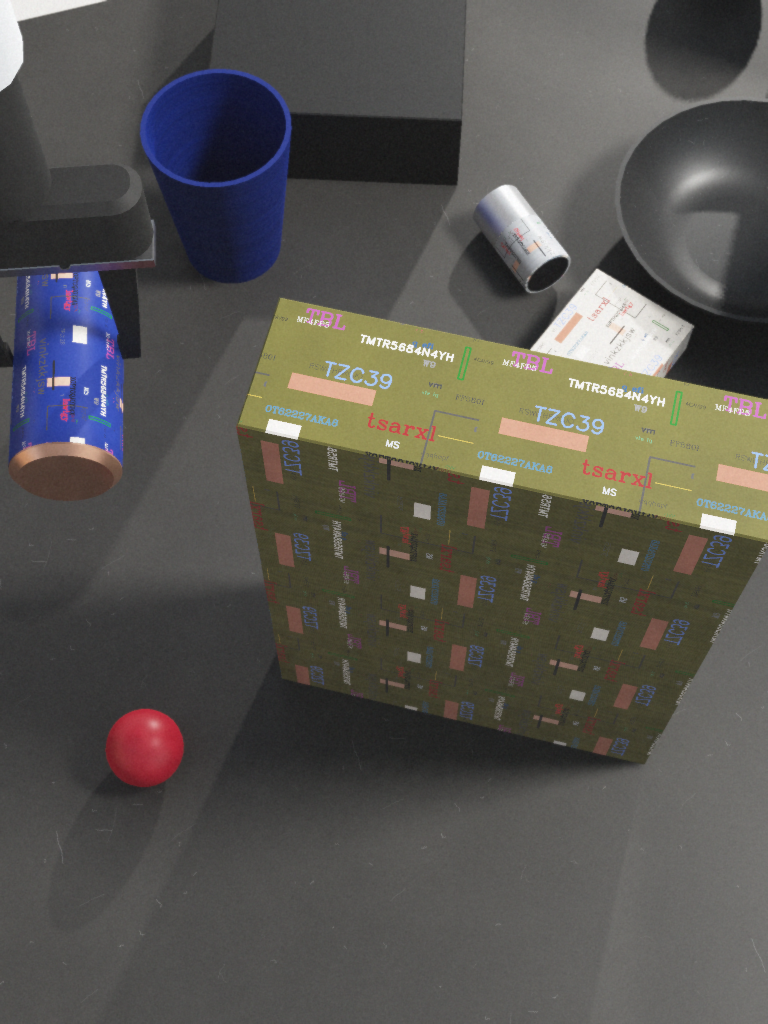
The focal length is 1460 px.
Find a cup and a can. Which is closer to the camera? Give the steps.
Cup: at (215, 148), depth ≈ 88.7 cm
Can: at (65, 388), depth ≈ 68.5 cm
Compare the depths: 68.5 < 88.7
Closer: can
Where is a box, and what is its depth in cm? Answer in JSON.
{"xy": [357, 82], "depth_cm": 89.8}
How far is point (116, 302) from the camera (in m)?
0.68
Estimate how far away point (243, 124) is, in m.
0.87
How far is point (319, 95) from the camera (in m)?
0.89
